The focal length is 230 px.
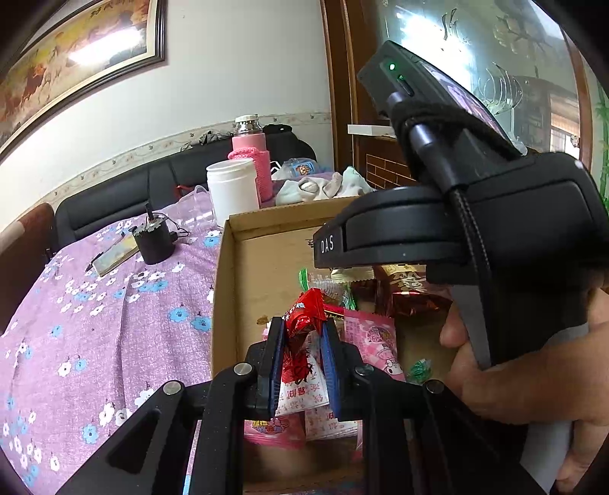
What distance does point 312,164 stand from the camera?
112.1 centimetres

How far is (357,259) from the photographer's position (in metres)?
0.069

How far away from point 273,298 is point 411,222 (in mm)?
183

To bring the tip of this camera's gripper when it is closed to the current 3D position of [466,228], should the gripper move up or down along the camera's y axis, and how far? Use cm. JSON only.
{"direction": "up", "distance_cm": 4.3}

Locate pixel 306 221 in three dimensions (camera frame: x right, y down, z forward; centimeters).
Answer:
(0.8, -5.9, 33.1)

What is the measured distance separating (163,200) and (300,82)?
1.273 metres

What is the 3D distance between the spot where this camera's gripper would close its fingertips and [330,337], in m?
0.032

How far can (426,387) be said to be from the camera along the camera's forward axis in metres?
0.064

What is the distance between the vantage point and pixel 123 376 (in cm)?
14.9

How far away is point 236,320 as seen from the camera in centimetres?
20.4

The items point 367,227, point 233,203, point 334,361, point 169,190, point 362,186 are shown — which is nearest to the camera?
point 367,227

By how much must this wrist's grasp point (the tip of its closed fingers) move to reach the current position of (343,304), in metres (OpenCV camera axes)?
(0.035, -0.001, 0.060)

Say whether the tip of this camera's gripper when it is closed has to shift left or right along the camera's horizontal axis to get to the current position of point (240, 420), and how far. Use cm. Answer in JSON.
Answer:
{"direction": "left", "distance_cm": 1.8}

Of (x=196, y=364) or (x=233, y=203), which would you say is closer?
(x=196, y=364)

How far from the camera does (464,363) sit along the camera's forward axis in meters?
0.072

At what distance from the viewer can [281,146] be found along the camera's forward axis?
1.362 meters

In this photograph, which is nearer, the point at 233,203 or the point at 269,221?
the point at 269,221

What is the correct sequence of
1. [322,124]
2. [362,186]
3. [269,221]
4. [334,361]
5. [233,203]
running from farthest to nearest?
[322,124]
[362,186]
[233,203]
[269,221]
[334,361]

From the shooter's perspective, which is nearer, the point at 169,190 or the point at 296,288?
the point at 296,288

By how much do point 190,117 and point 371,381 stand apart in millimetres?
1699

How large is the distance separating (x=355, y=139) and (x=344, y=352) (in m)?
1.448

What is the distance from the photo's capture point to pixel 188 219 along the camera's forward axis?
0.419m

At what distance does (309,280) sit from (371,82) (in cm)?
16.1

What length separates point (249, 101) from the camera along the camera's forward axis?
131.2 centimetres

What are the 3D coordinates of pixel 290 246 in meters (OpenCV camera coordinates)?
(-0.014, -0.020, 0.295)

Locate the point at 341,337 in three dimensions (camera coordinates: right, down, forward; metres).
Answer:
(0.026, 0.048, 0.145)

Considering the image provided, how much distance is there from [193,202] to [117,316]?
0.237 m
